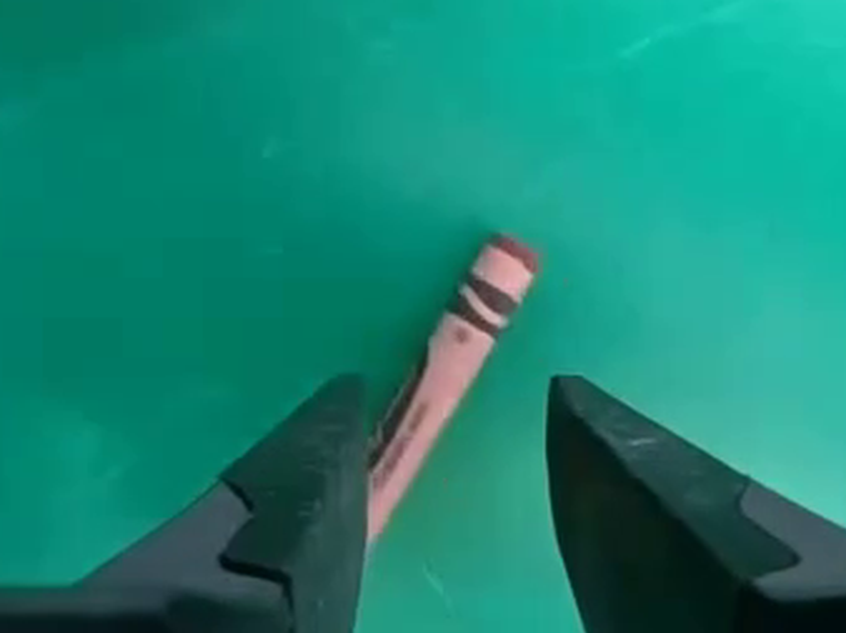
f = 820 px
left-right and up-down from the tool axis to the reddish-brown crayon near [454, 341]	0.2cm left, 0.4cm up
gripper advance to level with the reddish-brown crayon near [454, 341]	1.5cm
